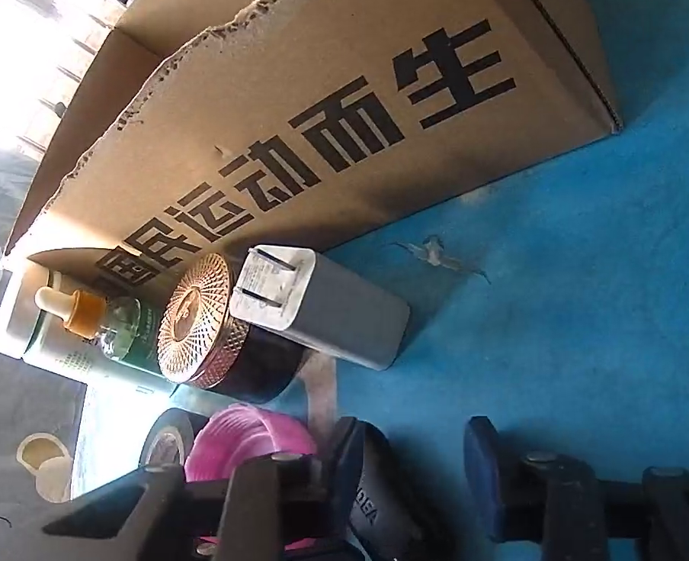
Guess how far the dropper bottle at (96, 319) is from the lens.
Answer:
26.3 cm
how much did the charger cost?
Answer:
Can't tell from a photo.
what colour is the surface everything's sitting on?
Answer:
The surface is blue.
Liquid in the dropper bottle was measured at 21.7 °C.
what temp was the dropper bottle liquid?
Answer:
21.7 °C
Camera-to-spot at (393, 517) range?
Answer:
15.1 cm
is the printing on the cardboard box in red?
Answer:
No, the printing on the cardboard box is black.
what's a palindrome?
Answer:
It's a word or phrase that reads the same forwards and backwards, like 'level'.
